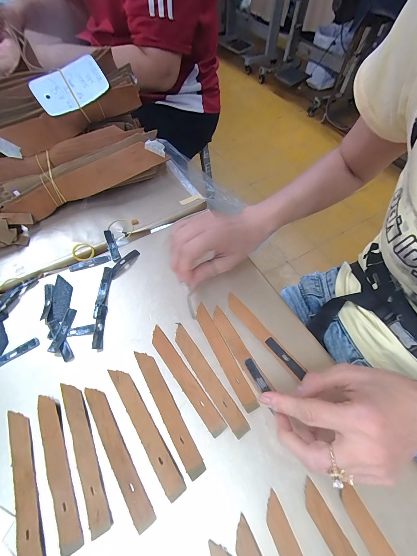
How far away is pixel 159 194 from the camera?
15.85 inches

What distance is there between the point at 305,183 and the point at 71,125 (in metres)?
0.370

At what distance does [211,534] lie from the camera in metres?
0.193

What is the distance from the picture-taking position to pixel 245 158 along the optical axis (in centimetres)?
172.5

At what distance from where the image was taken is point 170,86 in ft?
2.031

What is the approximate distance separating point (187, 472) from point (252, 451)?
61 mm

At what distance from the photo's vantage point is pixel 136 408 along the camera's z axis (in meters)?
0.237

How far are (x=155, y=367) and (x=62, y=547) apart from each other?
144mm

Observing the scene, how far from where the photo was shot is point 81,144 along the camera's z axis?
14.44 inches

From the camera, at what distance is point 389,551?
191mm

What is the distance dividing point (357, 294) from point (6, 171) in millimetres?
518

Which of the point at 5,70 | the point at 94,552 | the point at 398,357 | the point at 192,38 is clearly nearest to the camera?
the point at 94,552

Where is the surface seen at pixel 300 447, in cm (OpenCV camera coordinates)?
(6.7, 12.5, 17.6)

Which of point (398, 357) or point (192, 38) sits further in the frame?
point (192, 38)

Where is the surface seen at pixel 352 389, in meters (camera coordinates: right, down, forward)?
(0.122, 0.094, 0.203)

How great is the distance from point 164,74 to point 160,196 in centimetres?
39.8

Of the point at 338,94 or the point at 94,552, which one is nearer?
the point at 94,552

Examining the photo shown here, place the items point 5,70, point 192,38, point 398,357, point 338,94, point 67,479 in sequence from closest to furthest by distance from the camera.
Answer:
point 67,479, point 398,357, point 5,70, point 192,38, point 338,94

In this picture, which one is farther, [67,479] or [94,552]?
[67,479]

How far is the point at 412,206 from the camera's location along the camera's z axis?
19.8cm

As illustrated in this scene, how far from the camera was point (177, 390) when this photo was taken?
0.808 feet

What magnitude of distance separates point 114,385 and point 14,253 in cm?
23.5

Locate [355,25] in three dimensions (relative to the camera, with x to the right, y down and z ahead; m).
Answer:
(0.857, -1.473, 1.398)
